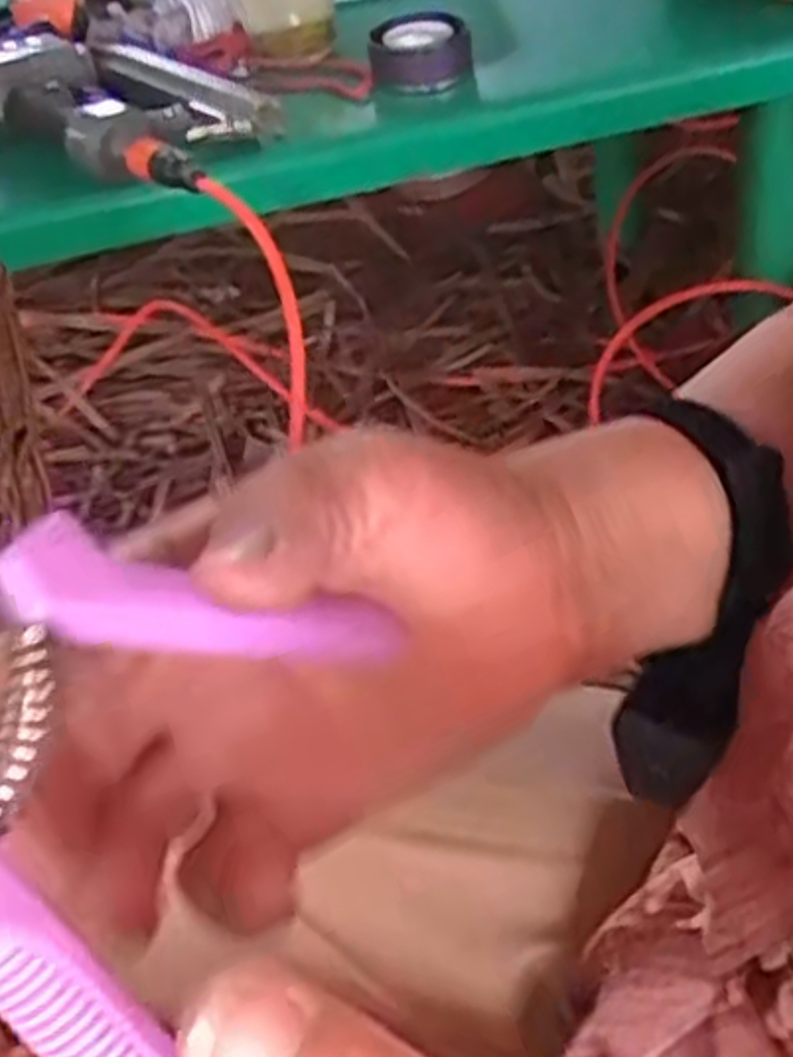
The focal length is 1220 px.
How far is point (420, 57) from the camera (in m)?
0.975
